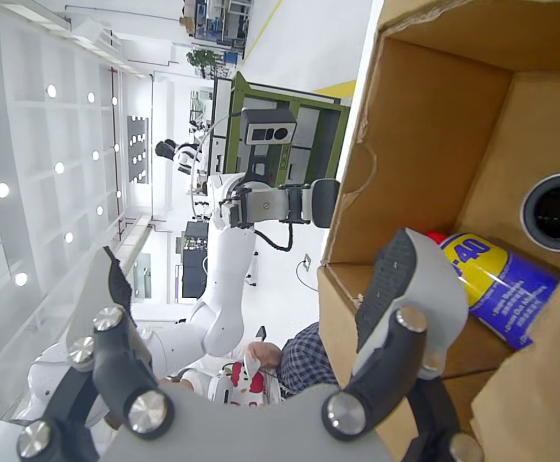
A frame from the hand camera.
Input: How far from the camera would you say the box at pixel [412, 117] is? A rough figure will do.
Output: ~25 cm
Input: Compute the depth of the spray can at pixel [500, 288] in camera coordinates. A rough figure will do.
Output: ~21 cm
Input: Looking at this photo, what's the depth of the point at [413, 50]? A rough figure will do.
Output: ~22 cm
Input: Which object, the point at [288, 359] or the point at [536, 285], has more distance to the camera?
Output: The point at [288, 359]
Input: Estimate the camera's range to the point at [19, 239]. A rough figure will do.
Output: ~377 cm
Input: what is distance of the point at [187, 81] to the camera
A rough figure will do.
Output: ~566 cm
